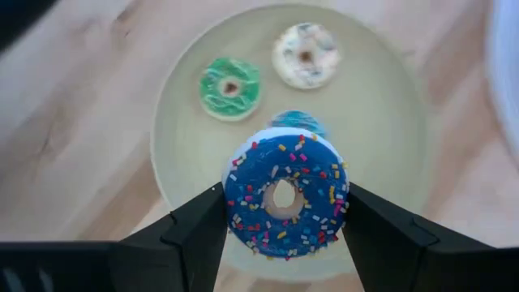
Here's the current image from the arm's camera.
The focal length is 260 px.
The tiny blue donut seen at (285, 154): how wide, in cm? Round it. My estimate is 4 cm.
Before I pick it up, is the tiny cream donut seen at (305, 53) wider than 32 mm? Yes.
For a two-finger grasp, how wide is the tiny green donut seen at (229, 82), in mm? The tiny green donut seen at (229, 82): about 44 mm.
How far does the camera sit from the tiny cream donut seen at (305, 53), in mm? Estimated at 193 mm.
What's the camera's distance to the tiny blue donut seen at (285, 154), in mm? Around 89 mm.
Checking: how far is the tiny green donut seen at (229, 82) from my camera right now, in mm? Roughly 194 mm from the viewpoint.
